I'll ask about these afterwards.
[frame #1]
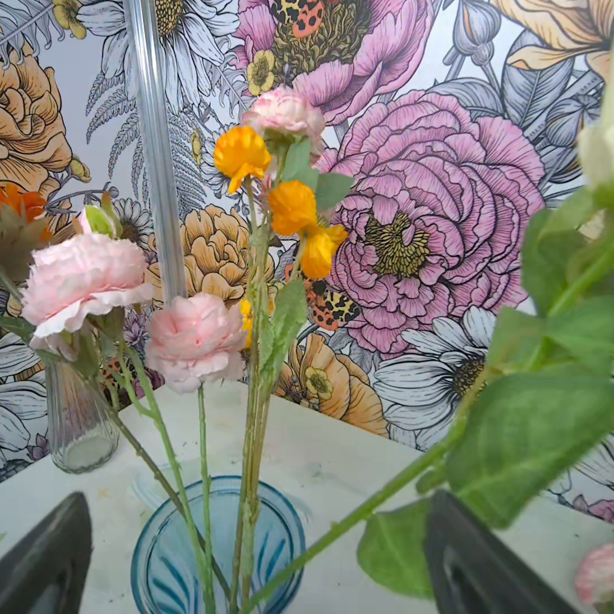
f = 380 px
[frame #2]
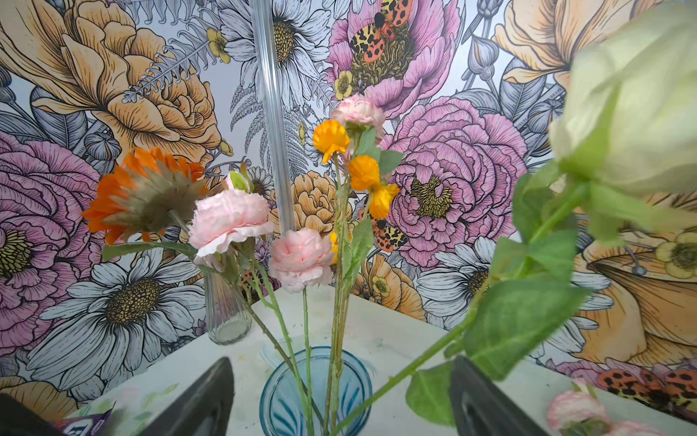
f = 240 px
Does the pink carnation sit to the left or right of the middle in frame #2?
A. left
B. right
A.
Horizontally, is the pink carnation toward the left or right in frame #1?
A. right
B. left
B.
